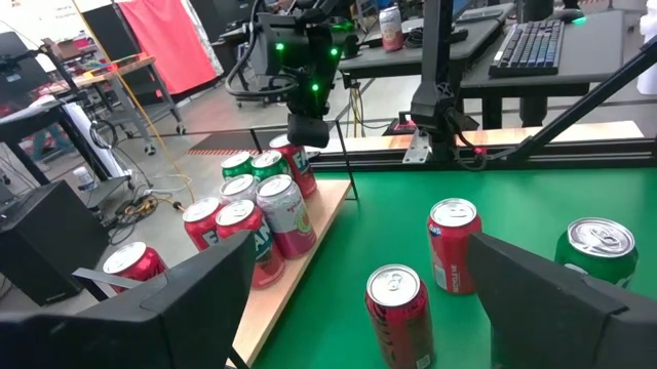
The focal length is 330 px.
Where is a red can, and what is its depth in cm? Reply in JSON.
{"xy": [455, 220], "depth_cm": 39.5}
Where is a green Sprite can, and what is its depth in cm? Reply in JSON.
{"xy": [596, 250], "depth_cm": 30.7}
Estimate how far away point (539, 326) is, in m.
0.07
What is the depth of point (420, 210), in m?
0.62
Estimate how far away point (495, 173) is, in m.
0.65
